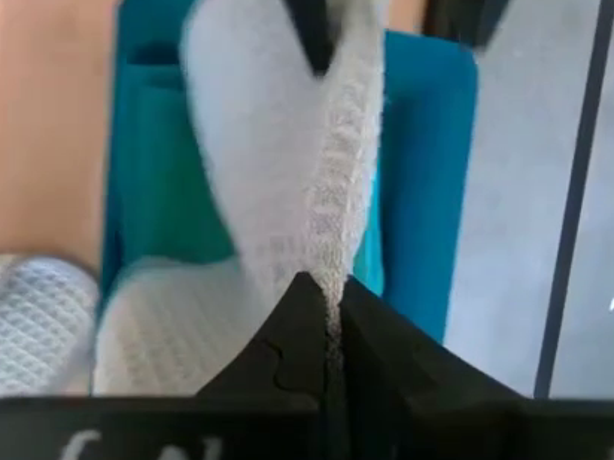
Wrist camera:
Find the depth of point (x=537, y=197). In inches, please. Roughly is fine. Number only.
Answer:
62
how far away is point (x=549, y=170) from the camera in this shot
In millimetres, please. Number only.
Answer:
1574
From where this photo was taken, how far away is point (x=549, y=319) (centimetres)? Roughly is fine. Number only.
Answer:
166
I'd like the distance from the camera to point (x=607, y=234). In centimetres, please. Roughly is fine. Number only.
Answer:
173
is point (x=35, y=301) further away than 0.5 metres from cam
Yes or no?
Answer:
no
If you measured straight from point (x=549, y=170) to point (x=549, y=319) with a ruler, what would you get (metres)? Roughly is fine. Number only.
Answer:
0.49
